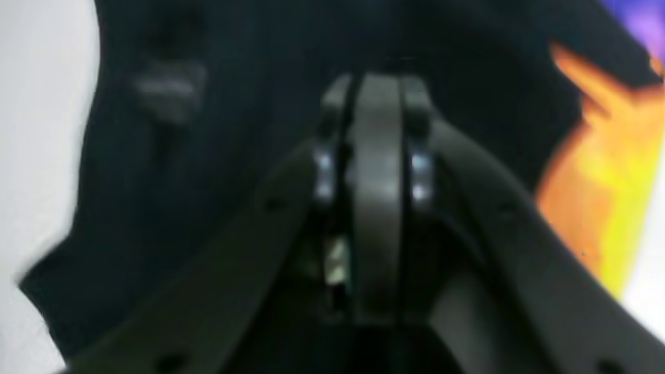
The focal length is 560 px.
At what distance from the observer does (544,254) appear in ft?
0.237

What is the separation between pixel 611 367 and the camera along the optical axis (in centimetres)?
5.7

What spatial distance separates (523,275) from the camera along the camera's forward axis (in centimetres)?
6.9

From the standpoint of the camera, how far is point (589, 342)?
0.194ft

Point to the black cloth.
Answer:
(221, 34)

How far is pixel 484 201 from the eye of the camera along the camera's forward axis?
82 millimetres

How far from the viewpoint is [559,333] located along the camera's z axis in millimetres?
61
